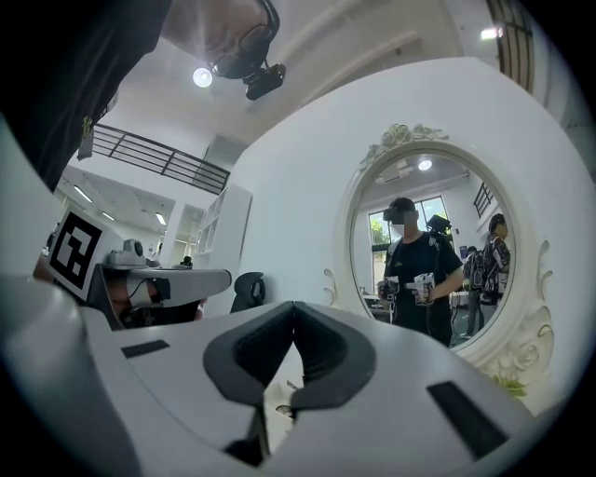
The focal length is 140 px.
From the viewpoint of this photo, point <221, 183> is 326.0 centimeters away.
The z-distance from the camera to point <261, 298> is 73.9 centimeters.
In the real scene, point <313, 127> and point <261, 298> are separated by 113.6 centimeters, point to point.
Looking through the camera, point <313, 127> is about 81.3 centimeters away.
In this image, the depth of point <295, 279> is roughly 60.5 centimeters.
